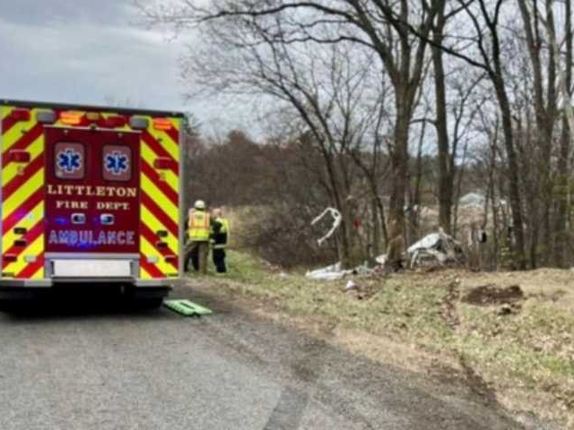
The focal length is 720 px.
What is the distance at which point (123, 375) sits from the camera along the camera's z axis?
6269 millimetres

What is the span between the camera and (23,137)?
9.00 meters

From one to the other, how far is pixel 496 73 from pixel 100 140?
13.1 meters

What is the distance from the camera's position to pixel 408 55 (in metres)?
19.1

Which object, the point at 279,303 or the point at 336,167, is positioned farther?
the point at 336,167

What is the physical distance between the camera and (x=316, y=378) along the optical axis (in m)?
6.17

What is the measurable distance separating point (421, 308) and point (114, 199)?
5.02 m

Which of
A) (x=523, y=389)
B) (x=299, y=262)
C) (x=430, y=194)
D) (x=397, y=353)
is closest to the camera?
(x=523, y=389)

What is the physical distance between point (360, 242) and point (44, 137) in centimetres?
2438

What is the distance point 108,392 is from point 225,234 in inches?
448

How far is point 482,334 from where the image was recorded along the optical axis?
29.5ft

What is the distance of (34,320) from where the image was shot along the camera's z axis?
9282 mm

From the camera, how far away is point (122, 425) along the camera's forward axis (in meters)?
4.87

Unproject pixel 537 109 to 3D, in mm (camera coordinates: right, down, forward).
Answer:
(7316, -3075, 21029)

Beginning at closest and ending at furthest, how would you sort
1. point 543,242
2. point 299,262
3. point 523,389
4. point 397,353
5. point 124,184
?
point 523,389 → point 397,353 → point 124,184 → point 543,242 → point 299,262

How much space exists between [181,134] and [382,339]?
3980 mm

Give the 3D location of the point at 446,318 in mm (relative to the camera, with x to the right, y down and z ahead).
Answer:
(2304, 1499, 10432)

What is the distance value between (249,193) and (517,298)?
30.8 meters

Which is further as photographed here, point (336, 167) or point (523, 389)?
point (336, 167)

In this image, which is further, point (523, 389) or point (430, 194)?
point (430, 194)

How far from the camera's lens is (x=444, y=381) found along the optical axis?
6137 millimetres

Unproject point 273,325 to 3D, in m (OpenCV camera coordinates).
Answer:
(-0.16, 1.35, 8.81)

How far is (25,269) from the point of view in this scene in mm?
9055
